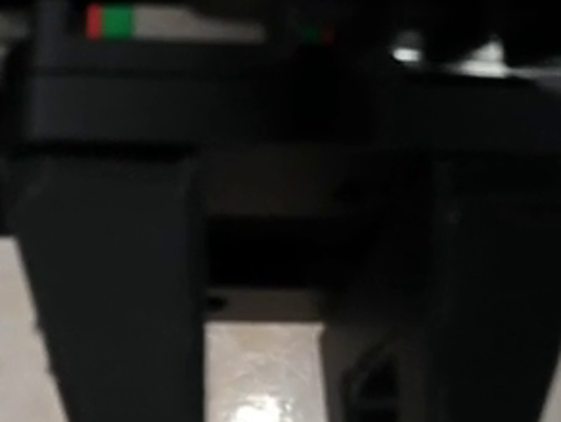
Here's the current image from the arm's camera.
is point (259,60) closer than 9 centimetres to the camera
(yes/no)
No.
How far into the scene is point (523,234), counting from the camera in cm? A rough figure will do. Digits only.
11
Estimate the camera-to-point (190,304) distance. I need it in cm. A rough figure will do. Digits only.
10
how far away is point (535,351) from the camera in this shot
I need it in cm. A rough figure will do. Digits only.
11
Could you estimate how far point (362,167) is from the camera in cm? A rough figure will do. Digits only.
11
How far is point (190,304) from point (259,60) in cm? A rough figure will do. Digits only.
3
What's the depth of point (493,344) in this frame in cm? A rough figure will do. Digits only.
11
